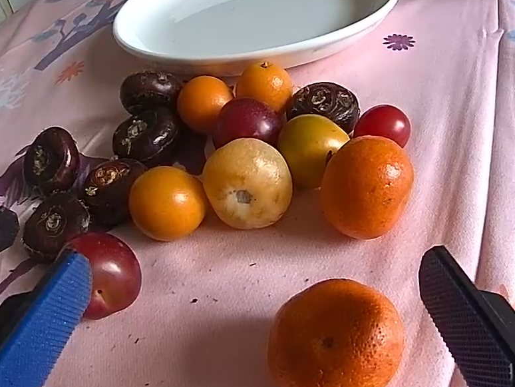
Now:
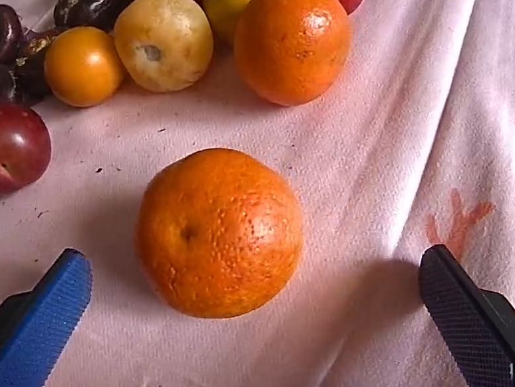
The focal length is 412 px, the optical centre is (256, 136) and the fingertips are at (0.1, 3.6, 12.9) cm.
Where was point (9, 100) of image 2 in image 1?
[85, 229]
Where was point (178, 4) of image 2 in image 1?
[267, 154]
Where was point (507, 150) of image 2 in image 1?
out of view
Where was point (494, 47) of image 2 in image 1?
[513, 171]
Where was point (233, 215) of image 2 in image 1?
[365, 322]
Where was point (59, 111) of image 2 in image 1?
[141, 244]
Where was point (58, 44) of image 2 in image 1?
[145, 183]
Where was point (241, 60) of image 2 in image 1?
[328, 205]
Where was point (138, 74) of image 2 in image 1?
[226, 214]
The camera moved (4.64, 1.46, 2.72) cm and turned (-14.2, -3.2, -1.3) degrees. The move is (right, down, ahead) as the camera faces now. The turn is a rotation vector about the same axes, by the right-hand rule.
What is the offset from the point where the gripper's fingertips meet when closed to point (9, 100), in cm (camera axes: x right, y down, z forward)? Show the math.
In image 1: (85, 229)
Lens distortion: too large to triangulate
Depth ~ 18.2 cm
Right of the camera ~ -12.6 cm
Down from the camera ~ -1.9 cm
From the fingertips = (right, down, depth) - fingertips = (-12.6, -1.9, 18.2) - (0.1, 3.6, 12.9) = (-12.7, -5.5, 5.3) cm
Between the fingers? no
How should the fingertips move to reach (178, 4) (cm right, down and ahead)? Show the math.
In image 1: (267, 154)
Lens distortion: small
With the camera's turn undone = (267, 154) rotated by (14.2, 3.2, 1.3) degrees = (291, 51)
Disparity in x = 291 - 178 = 113 px
Pixels from centre = 291 - 256 = 35 px
Depth = (focal length * move right - pixels from centre * move ahead) / disparity = (412 * 4.64 - 35 * 2.72) / 113 = (1911.68 - 95.2) / 113 = 1816.48 / 113 = 16.1 cm
Right of the camera ~ -3.2 cm
Down from the camera ~ -5.4 cm
From the fingertips = (right, down, depth) - fingertips = (-3.2, -5.4, 16.1) - (0.1, 3.6, 12.9) = (-3.3, -9.0, 3.2) cm
Between the fingers? no
